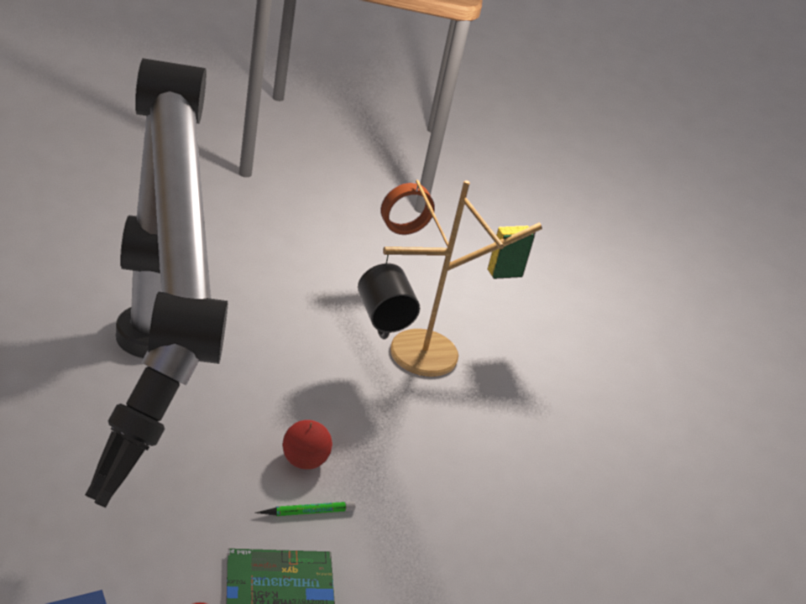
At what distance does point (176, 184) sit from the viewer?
4.941ft

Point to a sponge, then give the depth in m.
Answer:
(510, 254), 1.814 m

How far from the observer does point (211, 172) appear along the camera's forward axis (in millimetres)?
2259

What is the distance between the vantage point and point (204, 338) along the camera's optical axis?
4.602 ft

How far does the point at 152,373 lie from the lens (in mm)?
1404

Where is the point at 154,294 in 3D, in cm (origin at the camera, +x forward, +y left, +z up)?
(170.4, 39.4, 1.3)

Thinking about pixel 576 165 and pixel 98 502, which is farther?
pixel 576 165

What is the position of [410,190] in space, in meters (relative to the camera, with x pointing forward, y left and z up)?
(1.875, -0.012, 0.196)

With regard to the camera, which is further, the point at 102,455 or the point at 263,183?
the point at 263,183

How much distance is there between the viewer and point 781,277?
2.337 meters

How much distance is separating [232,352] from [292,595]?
511mm

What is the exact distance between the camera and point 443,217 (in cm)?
228.2

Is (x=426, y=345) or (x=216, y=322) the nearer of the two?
(x=216, y=322)

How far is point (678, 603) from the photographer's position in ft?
5.060

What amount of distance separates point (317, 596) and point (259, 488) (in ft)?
0.698

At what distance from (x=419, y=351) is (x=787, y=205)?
1.218 metres

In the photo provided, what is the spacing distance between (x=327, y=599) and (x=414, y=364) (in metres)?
0.524

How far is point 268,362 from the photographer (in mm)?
1802

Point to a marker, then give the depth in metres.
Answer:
(309, 508), 1.543 metres
